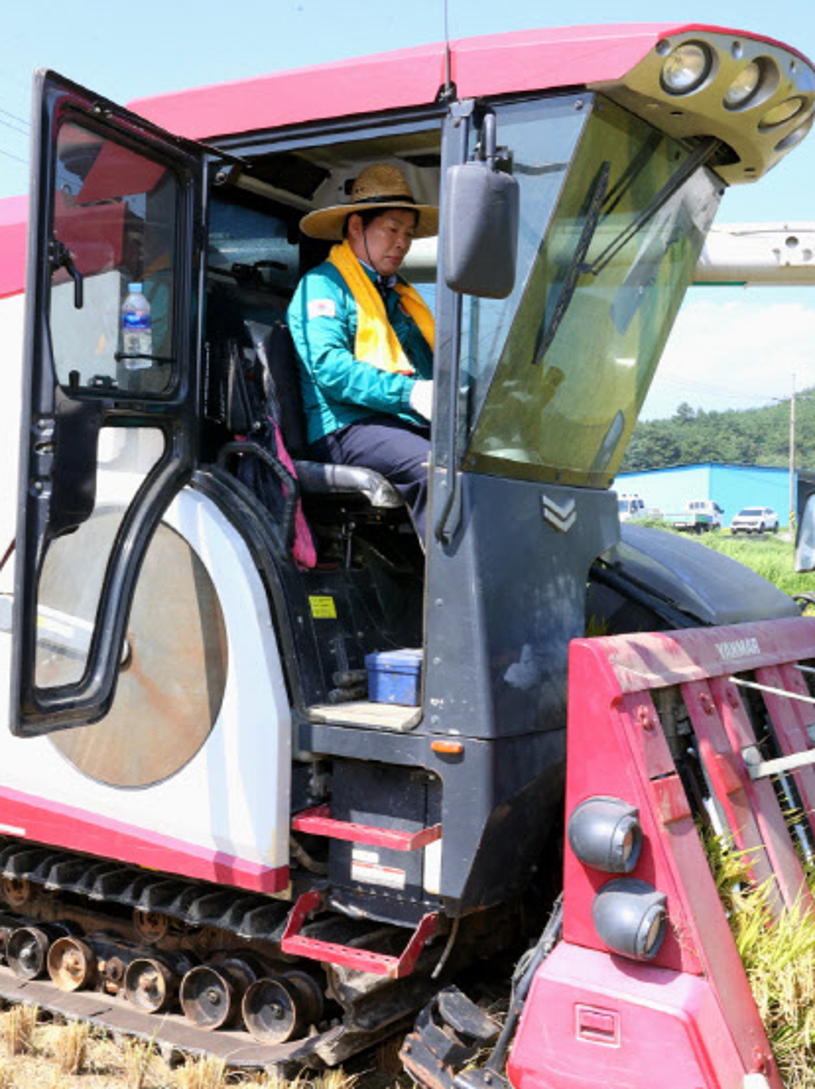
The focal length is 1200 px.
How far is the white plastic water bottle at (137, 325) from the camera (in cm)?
337.1
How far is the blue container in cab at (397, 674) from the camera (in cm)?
338.7
